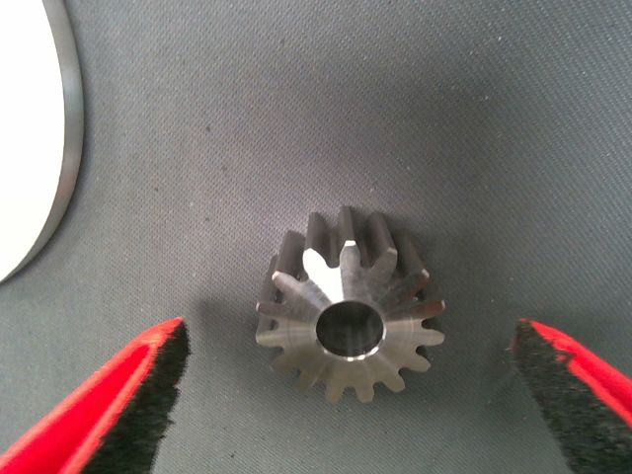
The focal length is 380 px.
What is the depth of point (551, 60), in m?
0.09
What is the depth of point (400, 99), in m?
0.09
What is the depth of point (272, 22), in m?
0.09
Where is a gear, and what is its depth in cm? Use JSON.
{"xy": [330, 330], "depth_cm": 9.1}
